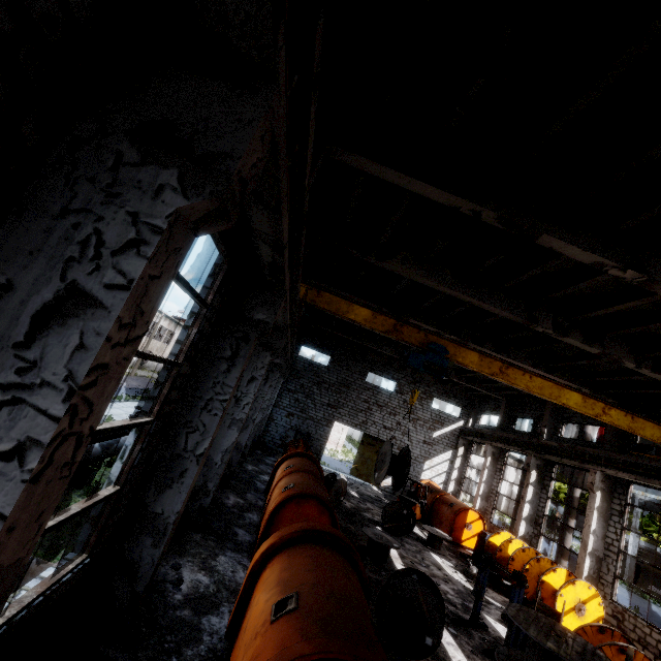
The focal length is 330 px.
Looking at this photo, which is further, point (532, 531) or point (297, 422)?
point (297, 422)

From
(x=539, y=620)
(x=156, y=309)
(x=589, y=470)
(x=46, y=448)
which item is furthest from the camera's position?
(x=589, y=470)

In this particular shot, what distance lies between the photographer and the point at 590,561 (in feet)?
49.8

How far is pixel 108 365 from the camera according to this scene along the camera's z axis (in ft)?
6.37

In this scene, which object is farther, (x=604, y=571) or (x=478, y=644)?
(x=604, y=571)

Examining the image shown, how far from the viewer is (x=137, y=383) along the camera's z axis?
125 ft

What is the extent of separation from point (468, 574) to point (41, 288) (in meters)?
18.4

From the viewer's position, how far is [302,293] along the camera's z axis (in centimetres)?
1092

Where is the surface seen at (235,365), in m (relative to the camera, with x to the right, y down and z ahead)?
(-1.81, 0.66, 6.34)

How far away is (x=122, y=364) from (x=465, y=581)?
1737 cm

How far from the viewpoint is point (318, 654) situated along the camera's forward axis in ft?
11.9

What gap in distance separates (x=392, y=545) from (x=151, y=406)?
11432mm

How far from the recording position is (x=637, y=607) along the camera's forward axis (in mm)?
21547

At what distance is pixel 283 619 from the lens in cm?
439

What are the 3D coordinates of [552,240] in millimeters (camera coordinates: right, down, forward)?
(5247, -2141, 7828)

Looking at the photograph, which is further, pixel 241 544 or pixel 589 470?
pixel 589 470

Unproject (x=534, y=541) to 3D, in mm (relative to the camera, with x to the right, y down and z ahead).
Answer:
(11755, 12172, 19047)

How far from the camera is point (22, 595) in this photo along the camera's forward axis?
3.78 m

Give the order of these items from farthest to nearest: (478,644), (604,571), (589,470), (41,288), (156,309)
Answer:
1. (589,470)
2. (604,571)
3. (478,644)
4. (156,309)
5. (41,288)

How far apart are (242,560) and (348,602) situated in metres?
5.46

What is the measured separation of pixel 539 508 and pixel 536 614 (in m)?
17.0

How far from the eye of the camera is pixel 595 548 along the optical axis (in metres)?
15.3

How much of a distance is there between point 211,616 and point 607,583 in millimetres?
17657
